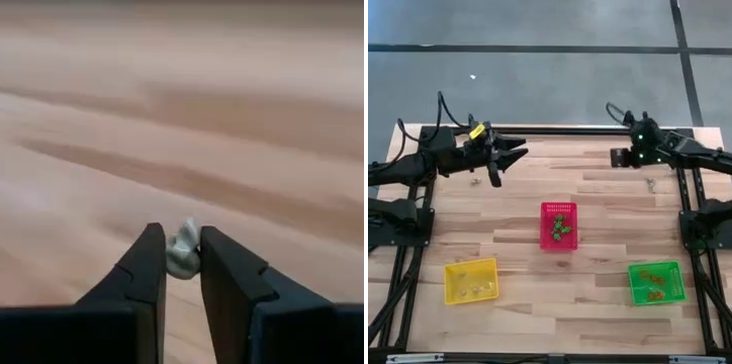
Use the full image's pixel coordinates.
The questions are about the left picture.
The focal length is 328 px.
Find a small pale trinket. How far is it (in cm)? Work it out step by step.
Position in the image: (183, 249)
Endpoints: (182, 223), (182, 279)
Apparent span = 279 − 223 = 56 px
Actual span ≈ 1.8 cm
Distance from the camera = focal length × actual span ÷ apparent span = 328 × 1.8 ÷ 56 = 10.5 cm
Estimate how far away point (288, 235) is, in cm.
18.7
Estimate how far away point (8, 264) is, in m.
0.275
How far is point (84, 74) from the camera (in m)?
0.267
